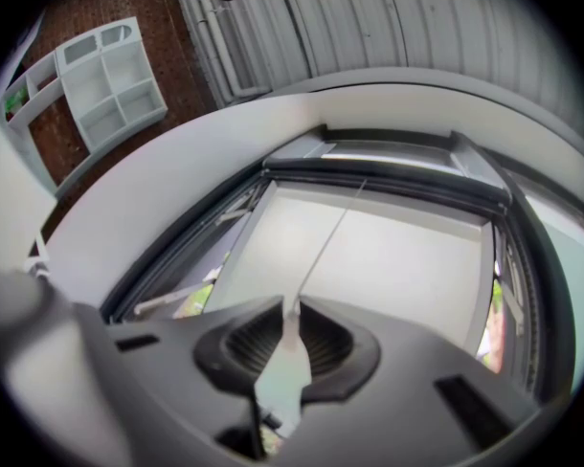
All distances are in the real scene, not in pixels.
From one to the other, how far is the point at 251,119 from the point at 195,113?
49.89 inches

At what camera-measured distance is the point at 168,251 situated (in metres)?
0.347

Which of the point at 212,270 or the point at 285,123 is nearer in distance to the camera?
the point at 212,270

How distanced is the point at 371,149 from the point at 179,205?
108.3 centimetres

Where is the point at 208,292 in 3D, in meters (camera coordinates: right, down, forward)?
(-0.334, 0.239, 0.510)

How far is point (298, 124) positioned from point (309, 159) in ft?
1.632

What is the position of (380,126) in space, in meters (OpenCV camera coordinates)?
(0.600, -0.709, 0.737)

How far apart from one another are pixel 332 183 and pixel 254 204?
1.056ft

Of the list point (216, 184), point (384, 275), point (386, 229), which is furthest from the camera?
point (216, 184)

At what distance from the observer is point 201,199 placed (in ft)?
1.470

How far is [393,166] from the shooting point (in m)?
0.315

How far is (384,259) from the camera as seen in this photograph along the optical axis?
0.354 m

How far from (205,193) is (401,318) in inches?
27.76

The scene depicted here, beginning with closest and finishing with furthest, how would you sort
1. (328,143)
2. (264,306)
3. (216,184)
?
(264,306), (216,184), (328,143)

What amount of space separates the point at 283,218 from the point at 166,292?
1.639 feet

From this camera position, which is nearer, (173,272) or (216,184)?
(173,272)

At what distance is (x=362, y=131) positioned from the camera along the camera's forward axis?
0.813 meters

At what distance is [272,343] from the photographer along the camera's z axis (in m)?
0.091

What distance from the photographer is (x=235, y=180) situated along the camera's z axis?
50.2 cm

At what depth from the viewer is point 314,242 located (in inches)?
18.16

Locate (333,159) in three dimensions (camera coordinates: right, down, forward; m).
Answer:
(0.131, -0.232, 0.410)

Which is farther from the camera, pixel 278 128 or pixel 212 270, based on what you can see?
pixel 278 128

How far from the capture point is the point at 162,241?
1.169 ft
